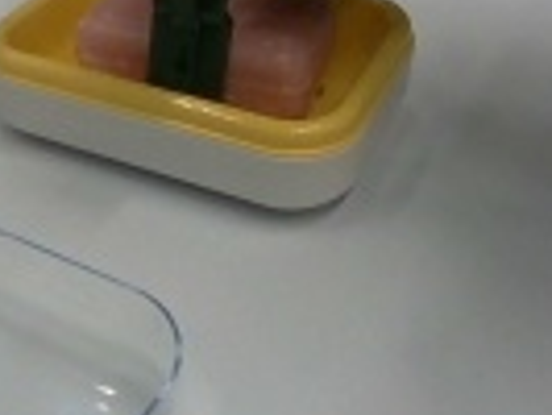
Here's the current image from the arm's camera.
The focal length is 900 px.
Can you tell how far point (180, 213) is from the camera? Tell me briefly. Measured from the camera, point (180, 213) is 281 mm away.
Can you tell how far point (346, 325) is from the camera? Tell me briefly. Measured from the camera, point (346, 325) is 249 mm away.
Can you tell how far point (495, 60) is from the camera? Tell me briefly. Measured from the camera, point (495, 60) is 355 mm away.
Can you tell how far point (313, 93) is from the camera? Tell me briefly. Measured from the camera, point (313, 93) is 285 mm away.
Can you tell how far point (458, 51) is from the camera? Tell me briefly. Measured from the camera, point (458, 51) is 360 mm away.
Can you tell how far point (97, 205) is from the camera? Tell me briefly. Measured from the camera, point (97, 205) is 281 mm away.
